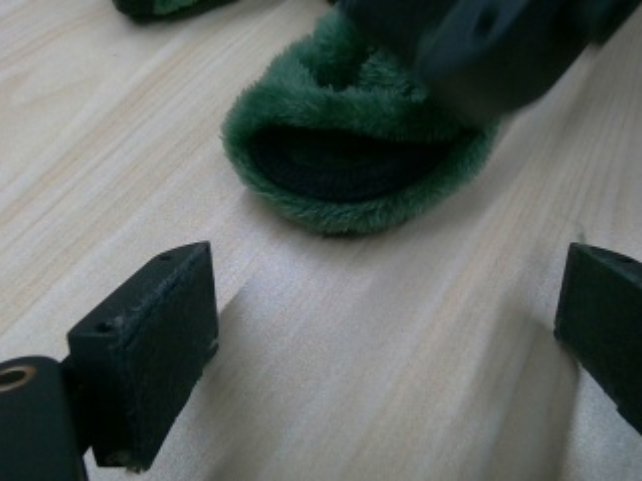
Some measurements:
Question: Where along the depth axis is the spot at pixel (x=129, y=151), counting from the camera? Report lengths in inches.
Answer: 5.2

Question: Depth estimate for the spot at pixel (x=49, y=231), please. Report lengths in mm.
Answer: 121

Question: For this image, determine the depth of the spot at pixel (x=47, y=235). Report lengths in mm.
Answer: 120

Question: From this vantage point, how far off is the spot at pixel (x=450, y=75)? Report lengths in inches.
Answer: 2.3

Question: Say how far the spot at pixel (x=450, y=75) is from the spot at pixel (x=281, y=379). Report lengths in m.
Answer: 0.072

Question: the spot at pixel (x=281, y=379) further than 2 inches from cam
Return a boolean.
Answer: True

